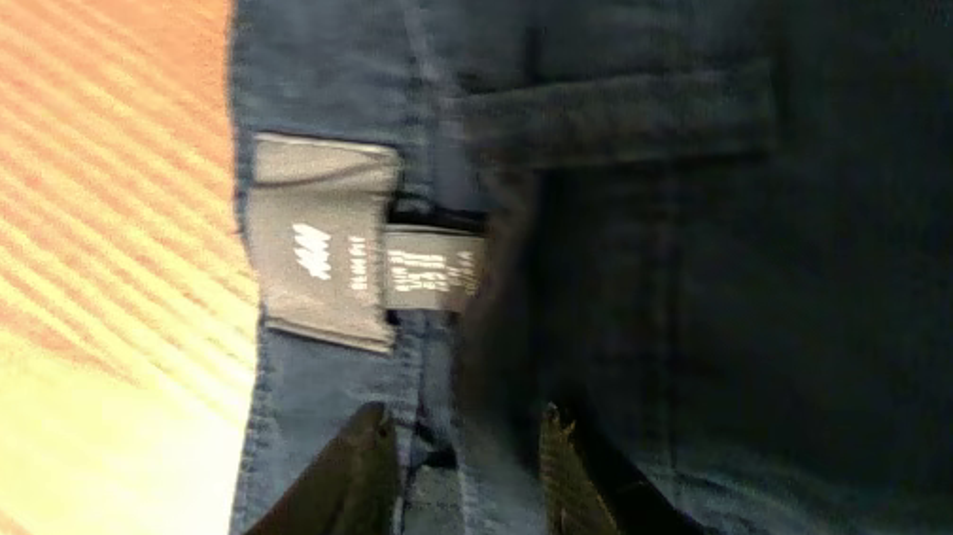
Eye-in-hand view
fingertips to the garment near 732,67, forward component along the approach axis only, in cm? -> 3.9
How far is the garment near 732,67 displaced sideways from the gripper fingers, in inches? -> right by 1.9
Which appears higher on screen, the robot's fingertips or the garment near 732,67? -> the garment near 732,67
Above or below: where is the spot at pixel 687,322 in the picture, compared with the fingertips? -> above
